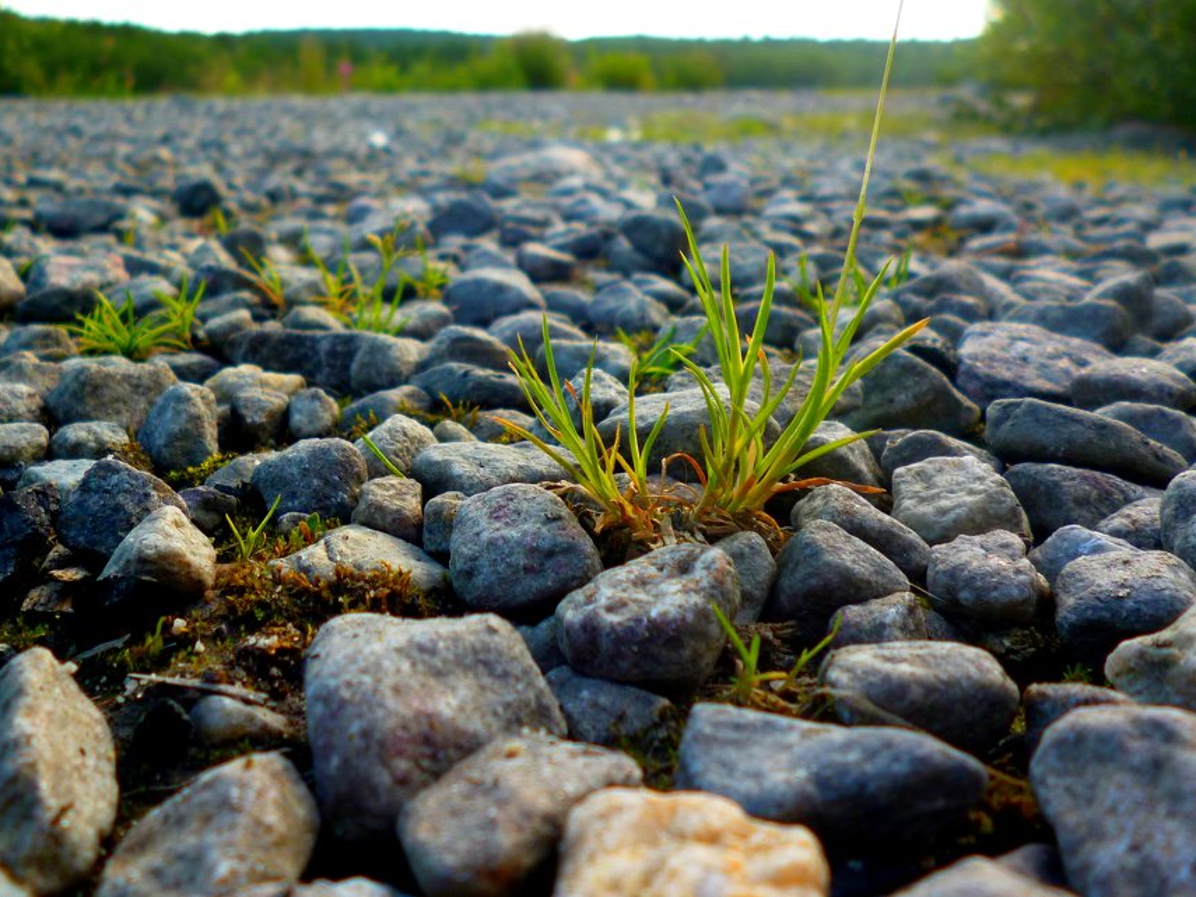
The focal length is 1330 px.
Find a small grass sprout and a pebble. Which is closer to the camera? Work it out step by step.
Small grass sprout: at (737, 367), depth: about 32.4 cm
Pebble: at (831, 774), depth: about 24.1 cm
Depths: 24.1 < 32.4
Closer: pebble
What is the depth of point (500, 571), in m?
0.314
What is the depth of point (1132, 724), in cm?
24.2
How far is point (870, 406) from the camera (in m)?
0.422
